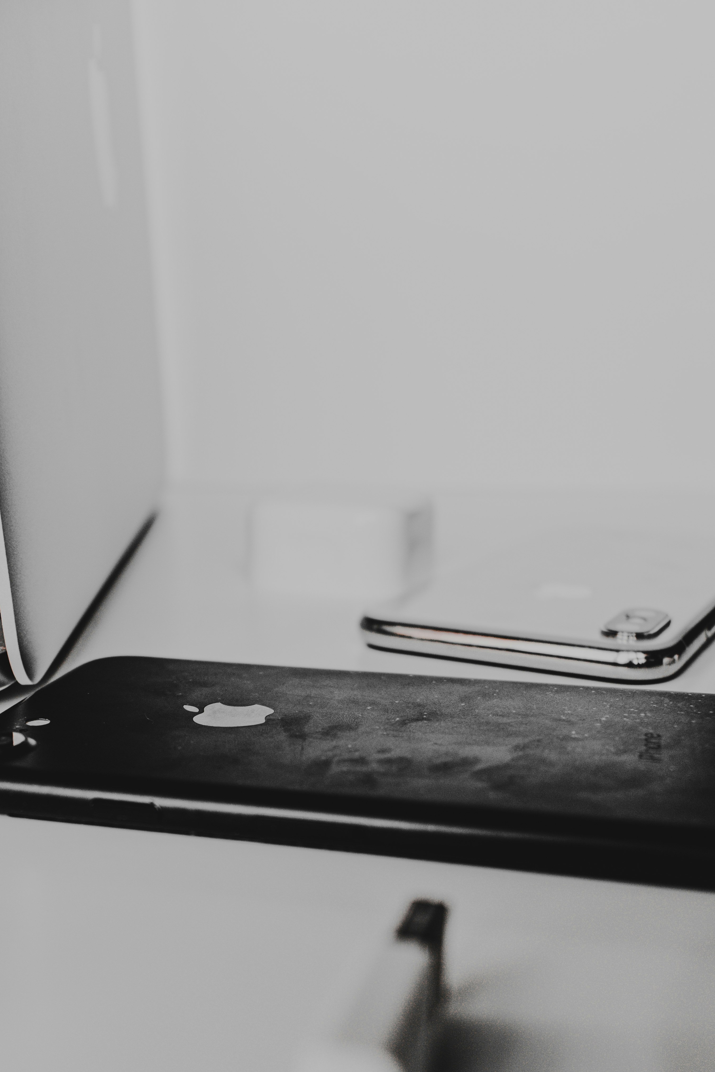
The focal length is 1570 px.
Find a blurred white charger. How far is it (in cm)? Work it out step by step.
Location: (341, 543)
Edge pixels: (249, 545), (431, 543)
Size in the image = √((431 - 249)² + (545 - 543)²) = 182 px
True size ≈ 5.8 cm
Depth = focal length × true size / size in the image = 1570 × 5.8 / 182 = 50.0 cm
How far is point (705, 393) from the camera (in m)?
0.559
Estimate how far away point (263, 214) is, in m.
0.584
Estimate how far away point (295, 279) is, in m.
0.586
